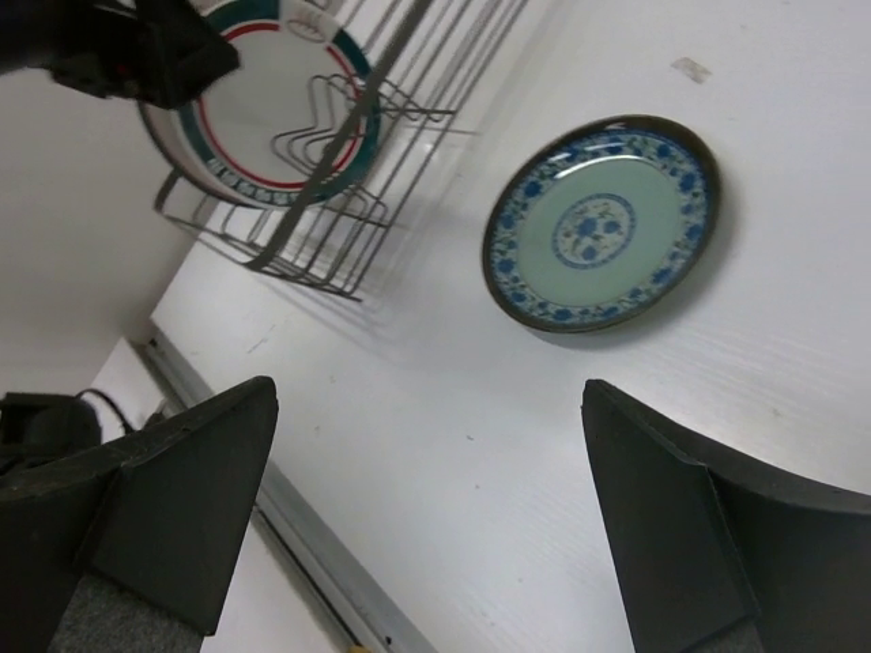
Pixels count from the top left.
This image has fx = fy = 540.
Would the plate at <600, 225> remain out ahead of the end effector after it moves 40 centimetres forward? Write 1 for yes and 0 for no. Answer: 0
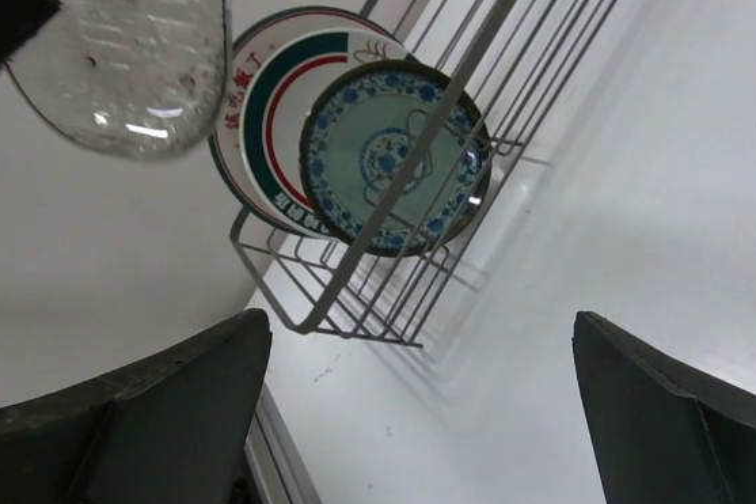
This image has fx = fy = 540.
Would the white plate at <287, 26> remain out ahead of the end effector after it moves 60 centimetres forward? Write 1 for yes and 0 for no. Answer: 0
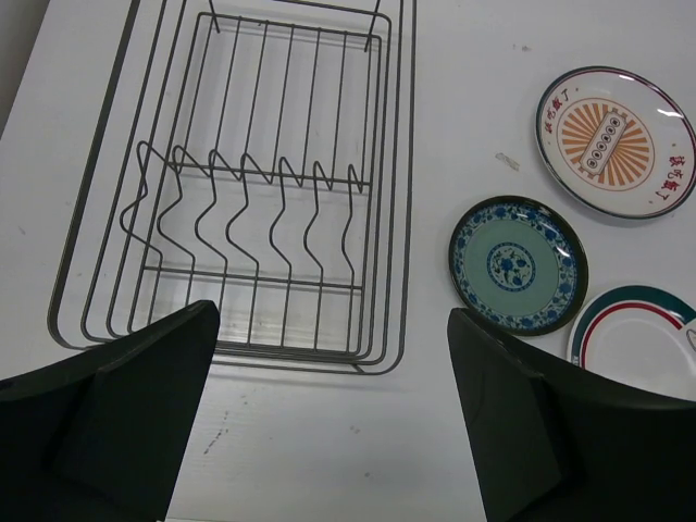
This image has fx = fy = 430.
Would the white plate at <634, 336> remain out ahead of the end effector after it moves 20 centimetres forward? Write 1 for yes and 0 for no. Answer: 0
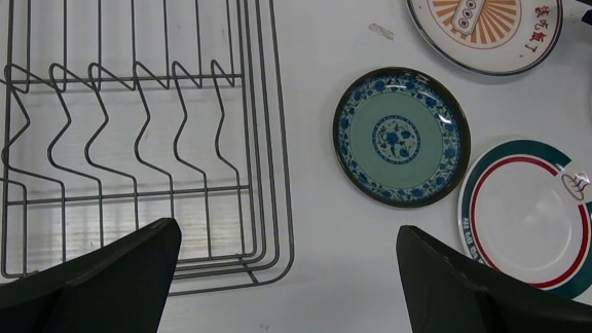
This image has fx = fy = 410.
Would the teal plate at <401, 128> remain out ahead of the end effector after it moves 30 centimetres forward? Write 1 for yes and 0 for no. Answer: 0
